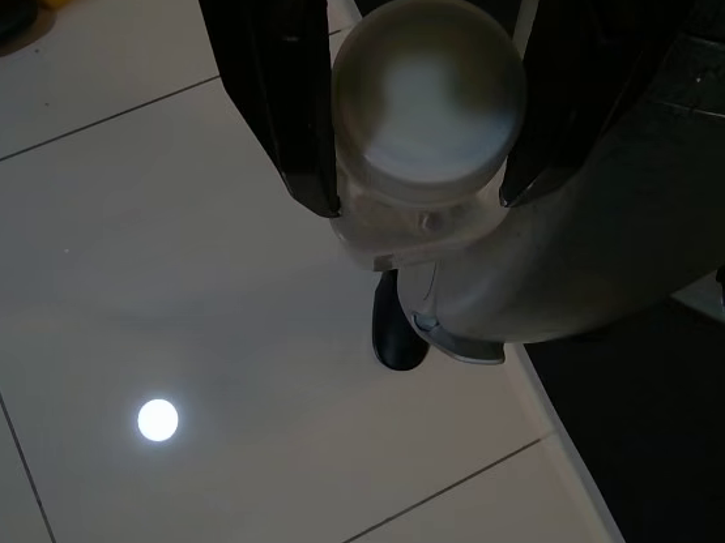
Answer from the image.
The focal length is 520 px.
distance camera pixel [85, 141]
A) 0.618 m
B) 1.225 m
A) 0.618 m
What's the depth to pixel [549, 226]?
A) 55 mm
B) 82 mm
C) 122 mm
C) 122 mm
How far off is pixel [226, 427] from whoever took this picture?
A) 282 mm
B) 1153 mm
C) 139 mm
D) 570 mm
D) 570 mm
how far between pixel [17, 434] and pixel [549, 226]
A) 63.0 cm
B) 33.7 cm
A) 63.0 cm
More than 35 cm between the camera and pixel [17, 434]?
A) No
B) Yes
B) Yes
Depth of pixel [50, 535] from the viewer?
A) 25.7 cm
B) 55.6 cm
B) 55.6 cm
